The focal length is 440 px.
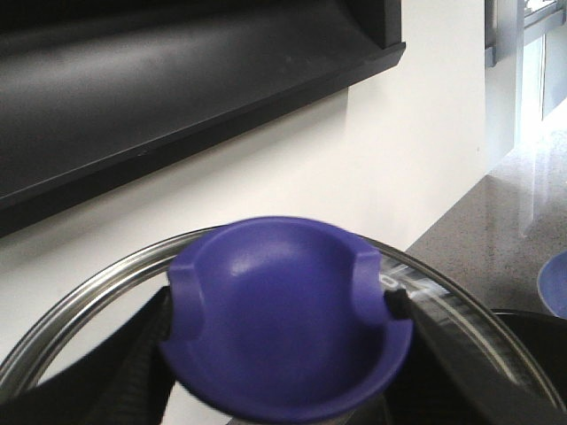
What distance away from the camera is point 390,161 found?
60.8 cm

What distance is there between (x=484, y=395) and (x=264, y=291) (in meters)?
0.05

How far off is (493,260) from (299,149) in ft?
1.12

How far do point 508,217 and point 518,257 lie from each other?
10.7 cm

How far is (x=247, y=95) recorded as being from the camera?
1.104 feet

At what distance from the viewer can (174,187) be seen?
37.1cm

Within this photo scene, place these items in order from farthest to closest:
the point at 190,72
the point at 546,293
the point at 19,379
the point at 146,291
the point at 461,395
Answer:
the point at 546,293 > the point at 146,291 > the point at 190,72 > the point at 19,379 > the point at 461,395

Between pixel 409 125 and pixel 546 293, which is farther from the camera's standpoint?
pixel 409 125

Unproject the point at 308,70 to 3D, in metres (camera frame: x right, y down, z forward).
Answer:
(0.022, -0.109, 0.382)

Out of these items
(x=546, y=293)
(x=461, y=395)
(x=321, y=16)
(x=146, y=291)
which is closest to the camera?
(x=461, y=395)

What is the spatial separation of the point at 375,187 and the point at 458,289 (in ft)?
1.42

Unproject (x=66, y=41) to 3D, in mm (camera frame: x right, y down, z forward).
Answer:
(-134, -95, 271)

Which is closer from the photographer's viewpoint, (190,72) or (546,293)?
(190,72)

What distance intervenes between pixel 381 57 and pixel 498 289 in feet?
1.11

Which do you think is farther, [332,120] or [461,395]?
[332,120]

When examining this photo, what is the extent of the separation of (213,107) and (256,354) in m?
0.24

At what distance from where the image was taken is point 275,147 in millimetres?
450

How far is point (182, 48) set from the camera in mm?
321

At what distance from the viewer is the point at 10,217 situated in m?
0.23

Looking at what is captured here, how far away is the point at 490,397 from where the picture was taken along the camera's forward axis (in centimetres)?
6.9

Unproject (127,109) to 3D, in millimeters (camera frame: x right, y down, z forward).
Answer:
(-100, -54, 279)

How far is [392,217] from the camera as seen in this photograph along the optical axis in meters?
0.64

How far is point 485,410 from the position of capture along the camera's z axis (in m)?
0.07
